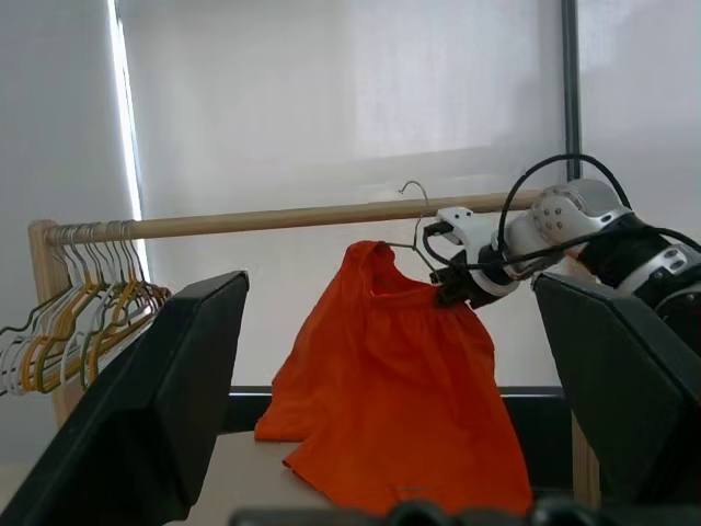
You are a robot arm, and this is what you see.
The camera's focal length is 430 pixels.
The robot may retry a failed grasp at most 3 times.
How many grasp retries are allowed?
3 retries
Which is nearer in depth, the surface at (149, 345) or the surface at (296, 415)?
surface at (149, 345)
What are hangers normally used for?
Hanging up clothes
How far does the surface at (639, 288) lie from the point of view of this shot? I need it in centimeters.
32.3
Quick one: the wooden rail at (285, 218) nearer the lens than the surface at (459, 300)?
nope
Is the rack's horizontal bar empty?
No
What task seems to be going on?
A robot seems to be handling an orange garment with a hanger at a clothes rack.
